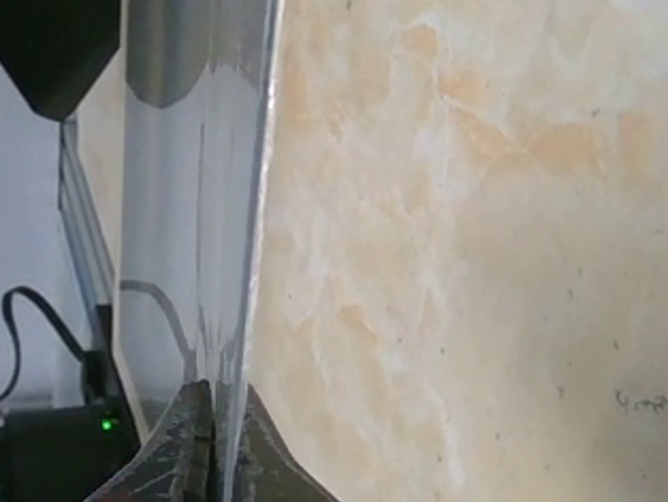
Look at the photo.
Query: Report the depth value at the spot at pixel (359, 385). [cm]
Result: 22.1 centimetres
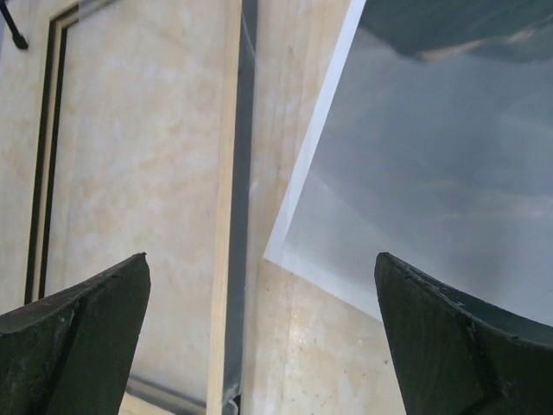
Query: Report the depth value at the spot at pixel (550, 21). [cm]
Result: 18.8 centimetres
